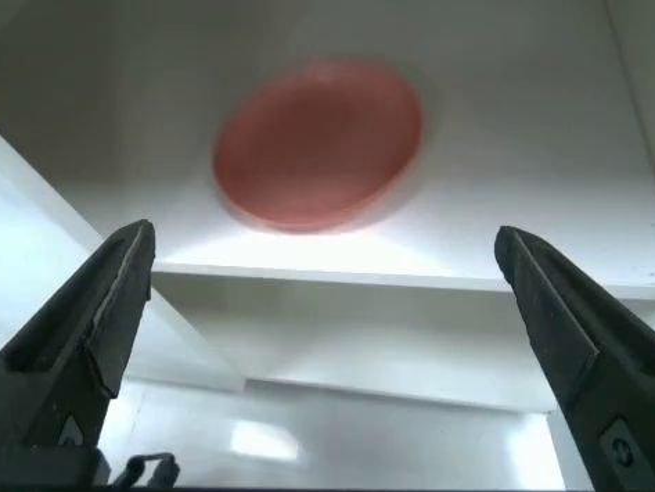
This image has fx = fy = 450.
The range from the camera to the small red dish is 37.6 cm.
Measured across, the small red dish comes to 17.0 cm.
